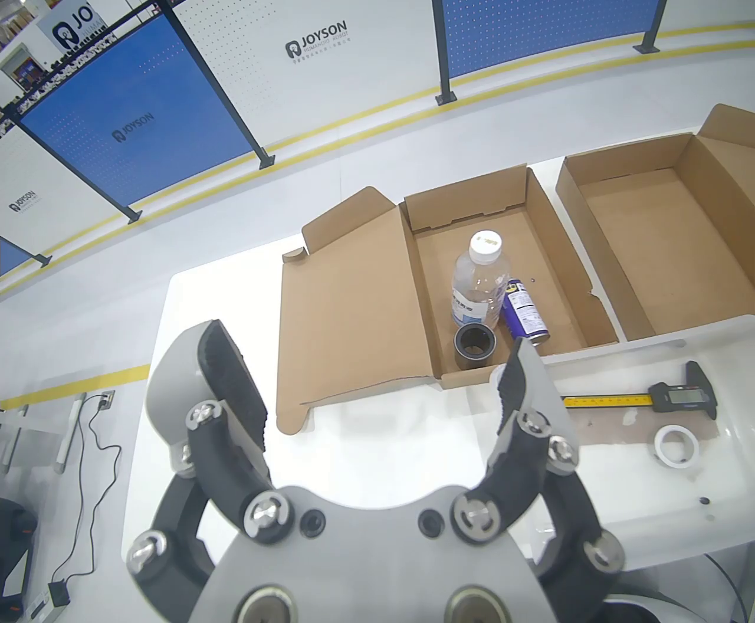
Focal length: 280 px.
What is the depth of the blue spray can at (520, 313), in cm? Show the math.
Actual size ~ 4.4 cm
Endpoints: (505, 322), (535, 305)
Size in pixels = sqrt((535 - 505)**2 + (322 - 305)**2) = 34 px
Distance from the camera = focal length * actual size / size in pixels = 280 * 4.4 / 34 = 36.2 cm
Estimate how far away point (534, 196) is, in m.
0.45
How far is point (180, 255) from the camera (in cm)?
212.8
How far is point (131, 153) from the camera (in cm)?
215.1
